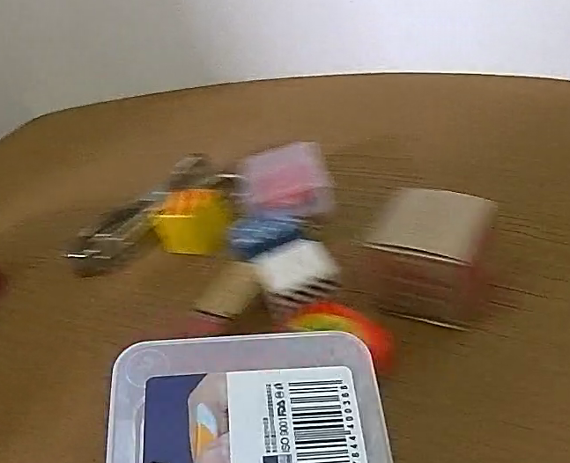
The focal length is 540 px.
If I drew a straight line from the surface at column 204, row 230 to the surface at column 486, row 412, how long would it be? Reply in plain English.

The surface at column 486, row 412 lies at a distance from the surface at column 204, row 230 of about 22.9 cm.

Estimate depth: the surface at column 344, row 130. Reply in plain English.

The distance from the camera to the surface at column 344, row 130 is 46.2 cm.

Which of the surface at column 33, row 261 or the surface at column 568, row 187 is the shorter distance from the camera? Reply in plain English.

Of the two, the surface at column 33, row 261 and the surface at column 568, row 187, the one nearest the camera is the surface at column 568, row 187.

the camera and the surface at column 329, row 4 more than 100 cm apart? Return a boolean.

false

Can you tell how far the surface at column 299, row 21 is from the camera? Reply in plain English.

The range from the camera to the surface at column 299, row 21 is 58.2 cm.

